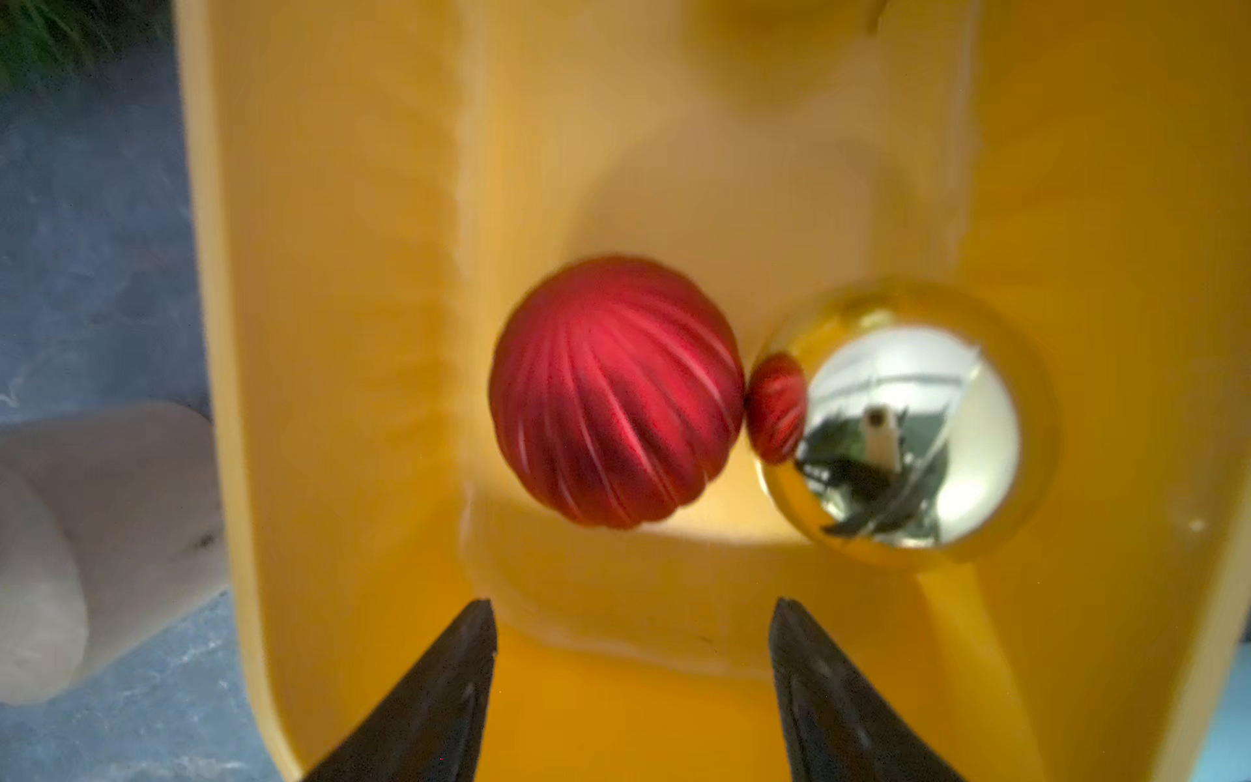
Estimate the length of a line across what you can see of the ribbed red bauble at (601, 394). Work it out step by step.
Actual size ≈ 5.3 cm
Opposite edges: (491, 419), (741, 364)
Size in the image = √((741 − 491)² + (419 − 364)²) = 256 px
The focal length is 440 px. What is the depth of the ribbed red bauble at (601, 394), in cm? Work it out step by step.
Distance = focal length × actual size ÷ size in the image = 440 × 5.3 ÷ 256 = 9.1 cm
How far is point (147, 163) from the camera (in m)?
0.15
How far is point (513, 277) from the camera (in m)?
0.14
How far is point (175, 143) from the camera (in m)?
0.15
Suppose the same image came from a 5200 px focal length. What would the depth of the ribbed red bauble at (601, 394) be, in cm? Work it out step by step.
Distance = focal length × actual size ÷ size in the image = 5200 × 5.3 ÷ 256 = 107.7 cm
